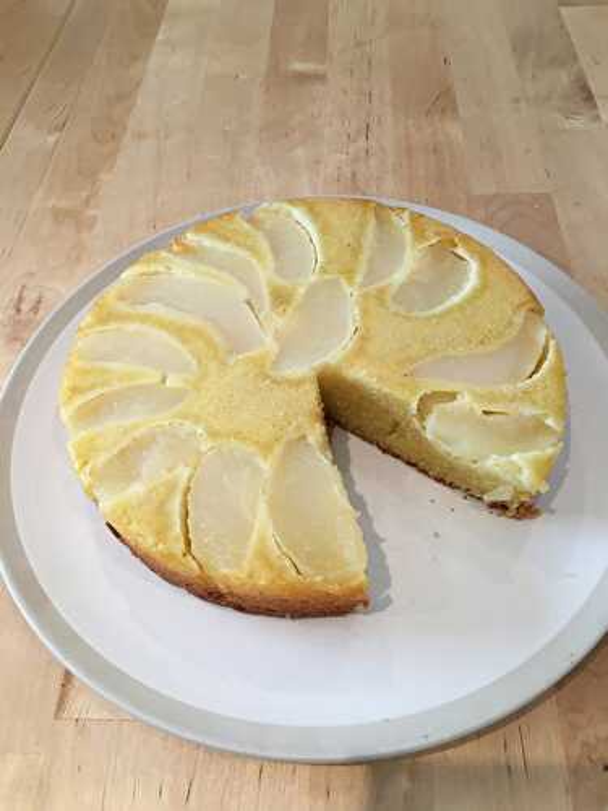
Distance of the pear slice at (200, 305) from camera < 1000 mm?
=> yes
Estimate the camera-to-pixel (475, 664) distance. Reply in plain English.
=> From the viewpoint of this photo, pixel (475, 664) is 476 mm away.
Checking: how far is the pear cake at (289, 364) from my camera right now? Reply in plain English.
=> The camera is separated from the pear cake at (289, 364) by 547 mm.
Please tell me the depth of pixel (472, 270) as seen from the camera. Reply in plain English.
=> The z-distance from the camera to pixel (472, 270) is 568 mm.
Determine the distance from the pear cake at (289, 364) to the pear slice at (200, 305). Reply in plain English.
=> distance from the pear cake at (289, 364) to the pear slice at (200, 305) is roughly 54 mm
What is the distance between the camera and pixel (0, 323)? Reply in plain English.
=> The depth of pixel (0, 323) is 630 mm.
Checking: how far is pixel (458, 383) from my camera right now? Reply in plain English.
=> From the viewpoint of this photo, pixel (458, 383) is 530 mm away.
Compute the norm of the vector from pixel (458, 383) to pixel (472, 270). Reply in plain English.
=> As the crow flies, pixel (458, 383) to pixel (472, 270) is 67 mm.
